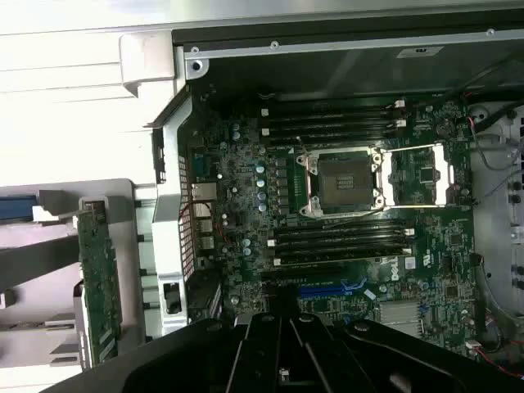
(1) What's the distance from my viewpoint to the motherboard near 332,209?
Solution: Seen from the camera, the motherboard near 332,209 lies at a depth of 352 millimetres.
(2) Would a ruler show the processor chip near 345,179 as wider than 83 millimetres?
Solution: No
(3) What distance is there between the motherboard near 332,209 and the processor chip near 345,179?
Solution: Measured point to point, the motherboard near 332,209 and the processor chip near 345,179 are 35 millimetres apart.
